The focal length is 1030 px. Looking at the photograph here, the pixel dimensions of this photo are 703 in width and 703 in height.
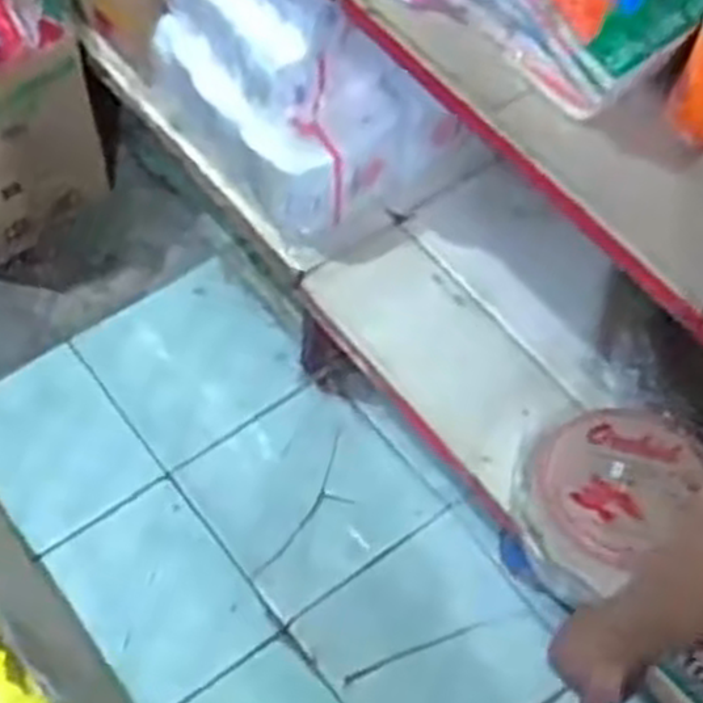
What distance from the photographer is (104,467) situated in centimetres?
146.6

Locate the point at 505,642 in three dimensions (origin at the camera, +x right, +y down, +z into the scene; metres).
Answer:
(0.207, 0.390, 1.372)

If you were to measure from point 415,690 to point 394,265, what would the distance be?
1.835 ft

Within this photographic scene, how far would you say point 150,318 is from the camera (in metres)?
1.597

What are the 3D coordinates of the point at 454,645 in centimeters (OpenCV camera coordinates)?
(13.9, 39.6, 137.1)

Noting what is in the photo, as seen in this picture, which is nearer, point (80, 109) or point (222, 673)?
point (222, 673)

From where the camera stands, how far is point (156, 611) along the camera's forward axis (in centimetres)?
136.1

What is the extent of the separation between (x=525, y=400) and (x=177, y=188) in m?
0.719

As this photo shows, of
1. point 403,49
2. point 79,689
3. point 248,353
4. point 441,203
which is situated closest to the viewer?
point 403,49

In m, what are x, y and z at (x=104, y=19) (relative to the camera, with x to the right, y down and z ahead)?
(-0.344, -0.459, 1.457)

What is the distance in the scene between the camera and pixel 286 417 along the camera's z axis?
4.990 feet

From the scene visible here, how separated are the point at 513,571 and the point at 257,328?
0.539 metres

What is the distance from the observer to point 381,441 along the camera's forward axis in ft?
4.953

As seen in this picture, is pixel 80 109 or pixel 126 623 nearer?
pixel 126 623

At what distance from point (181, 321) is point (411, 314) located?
429mm

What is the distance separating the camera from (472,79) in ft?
3.262

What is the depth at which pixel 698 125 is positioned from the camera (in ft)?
2.959

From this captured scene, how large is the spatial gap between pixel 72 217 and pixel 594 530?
0.948m

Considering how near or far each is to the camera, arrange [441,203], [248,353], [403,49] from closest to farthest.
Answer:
[403,49]
[441,203]
[248,353]

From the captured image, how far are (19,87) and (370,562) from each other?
820 millimetres

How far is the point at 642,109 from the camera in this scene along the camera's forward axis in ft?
3.065

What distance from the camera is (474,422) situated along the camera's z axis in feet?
4.127
